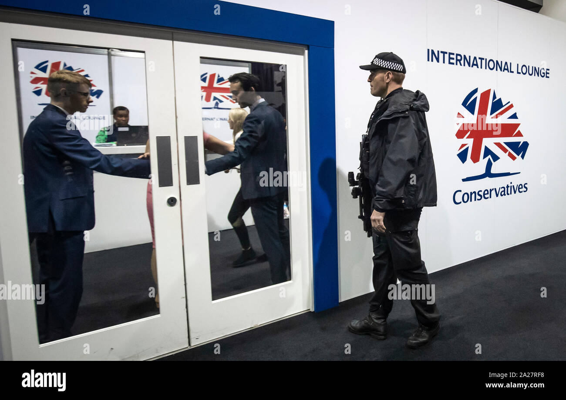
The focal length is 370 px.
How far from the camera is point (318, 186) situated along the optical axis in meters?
2.64

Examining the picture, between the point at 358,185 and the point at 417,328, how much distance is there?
96 centimetres

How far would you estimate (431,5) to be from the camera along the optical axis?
3.19 metres

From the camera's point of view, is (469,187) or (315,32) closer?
(315,32)

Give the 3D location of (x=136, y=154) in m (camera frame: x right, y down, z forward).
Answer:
(-0.82, -0.26, 2.05)

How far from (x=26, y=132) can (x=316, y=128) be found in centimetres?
169

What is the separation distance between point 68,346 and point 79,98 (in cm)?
129

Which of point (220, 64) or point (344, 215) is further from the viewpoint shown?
point (344, 215)

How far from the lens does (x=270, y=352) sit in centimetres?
220

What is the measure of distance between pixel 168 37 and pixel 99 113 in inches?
22.9

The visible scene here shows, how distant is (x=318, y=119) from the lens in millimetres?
2578

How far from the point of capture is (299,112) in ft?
8.43

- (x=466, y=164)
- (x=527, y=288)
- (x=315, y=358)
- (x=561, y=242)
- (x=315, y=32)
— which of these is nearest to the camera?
(x=315, y=358)

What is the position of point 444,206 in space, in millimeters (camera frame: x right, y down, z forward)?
(1511, 59, 3422)

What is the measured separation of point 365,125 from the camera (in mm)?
2885

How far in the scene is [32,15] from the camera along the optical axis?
1741 mm

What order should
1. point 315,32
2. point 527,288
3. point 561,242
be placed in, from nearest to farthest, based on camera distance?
1. point 315,32
2. point 527,288
3. point 561,242

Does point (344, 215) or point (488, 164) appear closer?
point (344, 215)

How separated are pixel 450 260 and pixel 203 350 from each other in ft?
8.22

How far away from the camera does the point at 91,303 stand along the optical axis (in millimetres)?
2023

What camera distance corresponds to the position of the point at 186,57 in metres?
2.12
